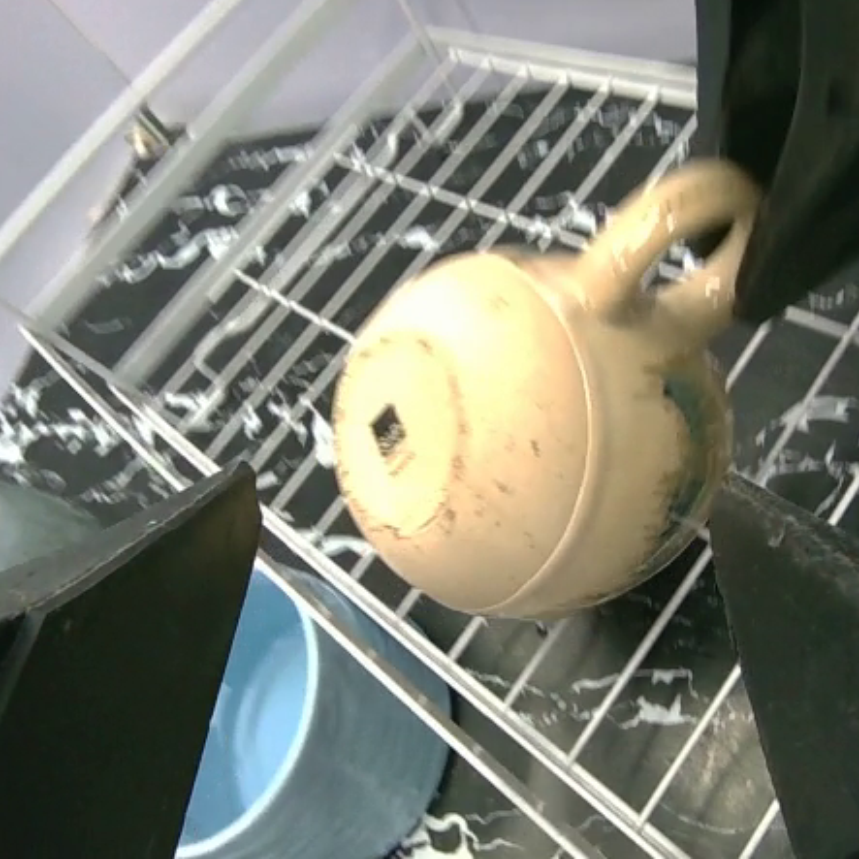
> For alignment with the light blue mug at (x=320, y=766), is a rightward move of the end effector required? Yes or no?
no
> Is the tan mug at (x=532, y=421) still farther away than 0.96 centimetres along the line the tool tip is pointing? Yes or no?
yes
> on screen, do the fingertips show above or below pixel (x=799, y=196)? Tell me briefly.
The fingertips appear below pixel (x=799, y=196) in the camera image.
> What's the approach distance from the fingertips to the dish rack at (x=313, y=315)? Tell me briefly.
About 23.1 centimetres.
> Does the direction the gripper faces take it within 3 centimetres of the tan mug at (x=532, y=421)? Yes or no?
yes
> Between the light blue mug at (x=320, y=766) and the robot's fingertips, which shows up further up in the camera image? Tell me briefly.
The robot's fingertips are further up in the camera image.
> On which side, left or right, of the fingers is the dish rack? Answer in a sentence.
I'd say left.
